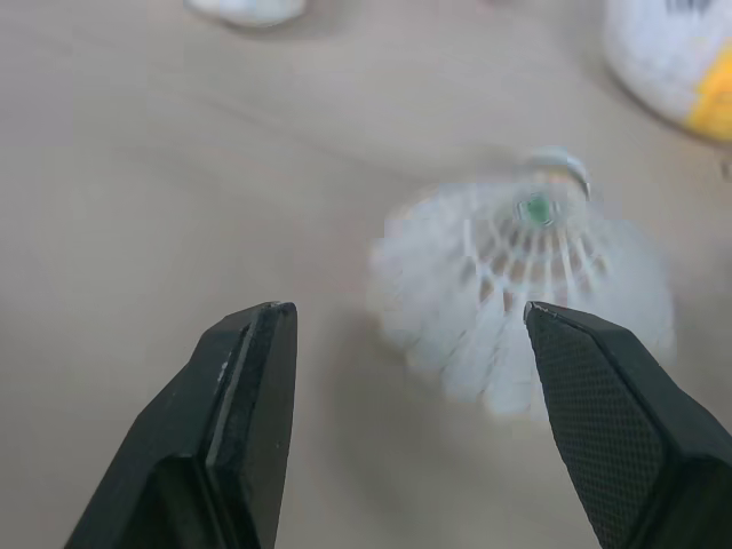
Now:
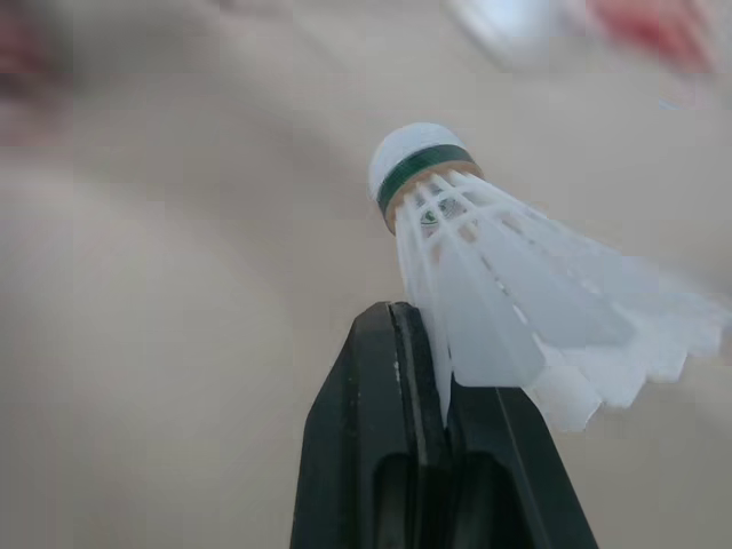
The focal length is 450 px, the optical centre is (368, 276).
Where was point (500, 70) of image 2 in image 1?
[338, 123]
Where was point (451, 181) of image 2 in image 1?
moved
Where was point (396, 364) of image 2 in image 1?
on the gripper
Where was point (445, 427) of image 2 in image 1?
on the gripper
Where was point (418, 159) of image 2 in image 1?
moved
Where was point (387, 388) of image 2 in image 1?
on the gripper
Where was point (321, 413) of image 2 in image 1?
on the gripper
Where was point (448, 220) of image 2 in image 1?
moved
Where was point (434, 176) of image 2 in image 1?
moved
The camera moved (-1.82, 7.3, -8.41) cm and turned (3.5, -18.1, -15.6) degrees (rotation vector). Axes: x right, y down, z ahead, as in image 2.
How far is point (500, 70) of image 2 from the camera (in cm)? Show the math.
Match in image 1: (338, 123)
Lens distortion: small
Without the rotation = (338, 123) rotated by (-3.5, 18.1, 15.6) degrees = (520, 164)
Shift in y = 164 - 70 = 94 px
Pixels from centre = 164 - 276 = -112 px
Depth = (focal length * move down - pixels from centre * move ahead) / shift = (450 * 7.3 - (-112) * (-8.41)) / 94 = (3285 - 941.92) / 94 = 2343.08 / 94 = 24.9 cm
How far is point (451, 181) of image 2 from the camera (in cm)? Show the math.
Match in image 1: it moved, so can't triangulate
Depth by eye: about 9.6 cm
